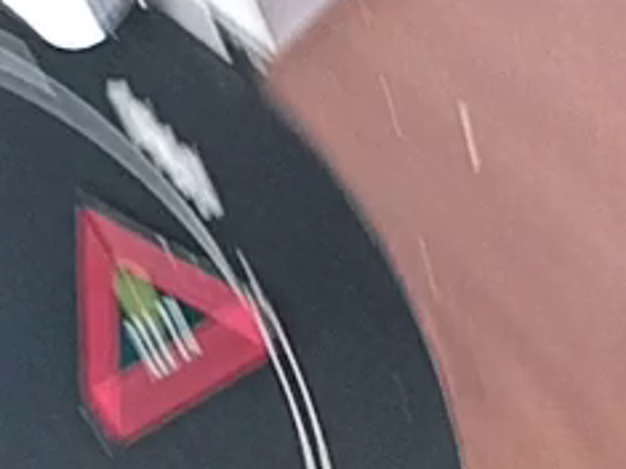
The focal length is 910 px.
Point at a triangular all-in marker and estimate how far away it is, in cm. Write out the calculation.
Location: (131, 395)
Edges: (82, 325), (260, 320)
Span in pixels = sqrt((260 - 82)^2 + (325 - 320)^2) = 178 px
Real span: about 5.9 cm
Distance = focal length * real span / span in pixels = 910 * 5.9 / 178 = 30.2 cm
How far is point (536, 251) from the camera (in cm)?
33.4
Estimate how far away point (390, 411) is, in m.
0.30
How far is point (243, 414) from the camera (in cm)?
29.4
